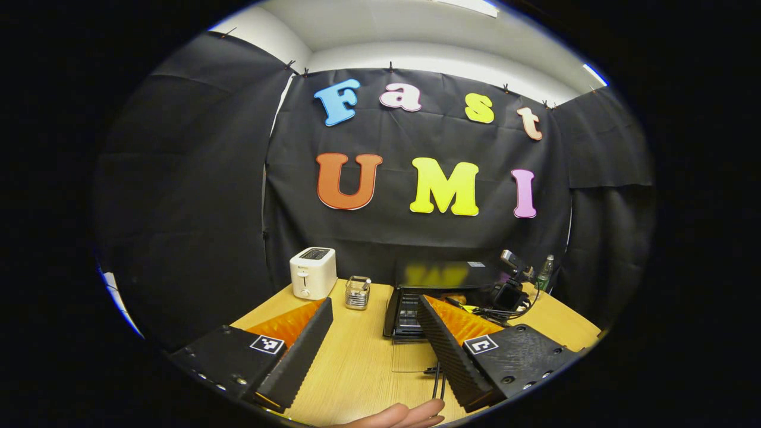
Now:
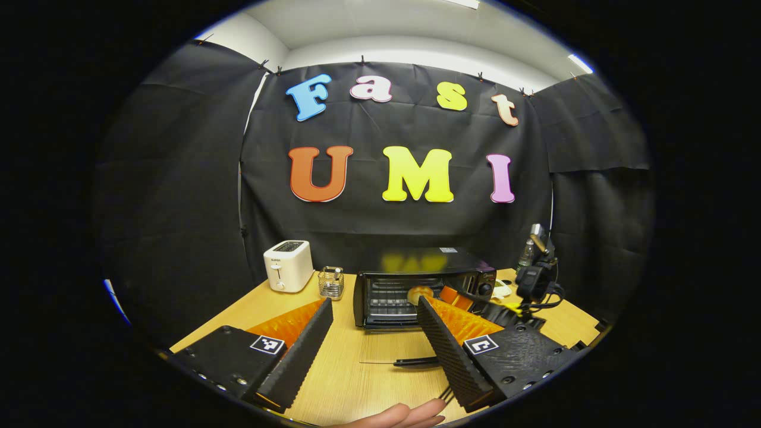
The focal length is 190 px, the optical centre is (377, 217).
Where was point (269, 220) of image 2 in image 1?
[293, 225]
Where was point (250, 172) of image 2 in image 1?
[275, 174]
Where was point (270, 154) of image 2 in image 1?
[297, 158]
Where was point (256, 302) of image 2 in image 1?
[277, 307]
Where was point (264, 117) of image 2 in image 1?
[291, 120]
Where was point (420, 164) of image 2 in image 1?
[447, 176]
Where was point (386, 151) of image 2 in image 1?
[415, 162]
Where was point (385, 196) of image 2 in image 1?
[412, 207]
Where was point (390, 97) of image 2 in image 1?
[419, 107]
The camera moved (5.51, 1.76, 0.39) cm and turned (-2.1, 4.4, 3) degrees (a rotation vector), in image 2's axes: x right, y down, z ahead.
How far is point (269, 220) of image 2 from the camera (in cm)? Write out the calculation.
Same point in image 1: (293, 225)
Lens distortion: too large to triangulate
Depth by eye ≈ 81.6 cm
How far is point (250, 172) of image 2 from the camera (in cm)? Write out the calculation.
Same point in image 1: (275, 174)
Lens distortion: too large to triangulate
Depth by eye ≈ 74.4 cm
